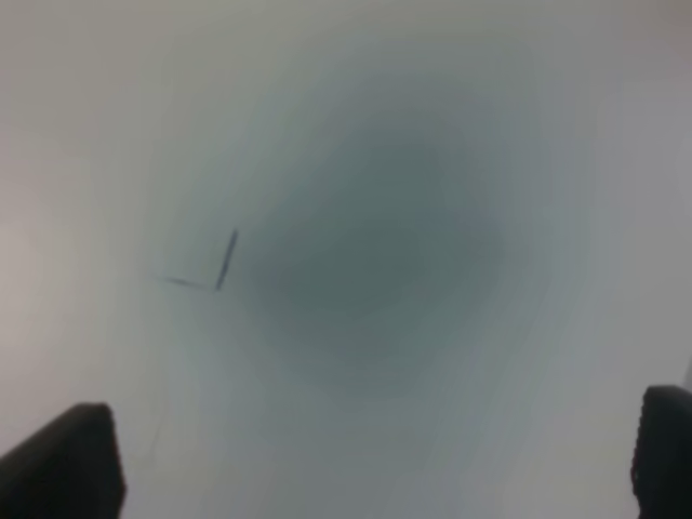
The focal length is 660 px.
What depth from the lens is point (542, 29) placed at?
0.320 metres

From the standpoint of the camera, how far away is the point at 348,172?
0.299 meters

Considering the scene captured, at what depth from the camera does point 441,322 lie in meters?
0.322

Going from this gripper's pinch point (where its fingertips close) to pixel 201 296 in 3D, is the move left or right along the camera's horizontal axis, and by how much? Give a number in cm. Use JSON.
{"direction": "left", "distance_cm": 6.6}

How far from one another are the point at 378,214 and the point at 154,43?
120 mm

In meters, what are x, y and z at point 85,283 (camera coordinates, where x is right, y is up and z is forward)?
(-0.107, -0.010, 0.271)

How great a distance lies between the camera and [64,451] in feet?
0.327

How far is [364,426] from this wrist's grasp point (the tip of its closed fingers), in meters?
0.200

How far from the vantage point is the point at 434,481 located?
328 millimetres

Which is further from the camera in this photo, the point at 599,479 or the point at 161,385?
the point at 599,479

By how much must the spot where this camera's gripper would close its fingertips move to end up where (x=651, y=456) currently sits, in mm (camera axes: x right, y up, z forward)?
(49, -4, -7)

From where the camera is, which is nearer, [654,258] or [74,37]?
[74,37]

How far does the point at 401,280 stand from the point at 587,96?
0.133 m

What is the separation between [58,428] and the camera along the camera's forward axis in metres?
0.104

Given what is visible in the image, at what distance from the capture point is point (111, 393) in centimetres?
27.8

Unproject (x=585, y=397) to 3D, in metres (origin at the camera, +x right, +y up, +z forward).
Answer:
(0.125, -0.072, 0.350)

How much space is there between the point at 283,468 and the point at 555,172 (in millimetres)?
195

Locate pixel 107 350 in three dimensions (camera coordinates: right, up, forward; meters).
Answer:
(-0.100, -0.038, 0.276)

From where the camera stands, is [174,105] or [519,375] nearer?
[174,105]

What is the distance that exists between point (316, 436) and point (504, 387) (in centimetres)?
10.0

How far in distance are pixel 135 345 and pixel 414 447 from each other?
14.1 cm

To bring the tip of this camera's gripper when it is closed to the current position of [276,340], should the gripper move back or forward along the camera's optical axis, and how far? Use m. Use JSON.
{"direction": "forward", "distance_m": 0.177}

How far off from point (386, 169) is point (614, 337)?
157mm

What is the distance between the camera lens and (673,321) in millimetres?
364

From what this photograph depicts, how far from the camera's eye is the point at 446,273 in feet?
1.049
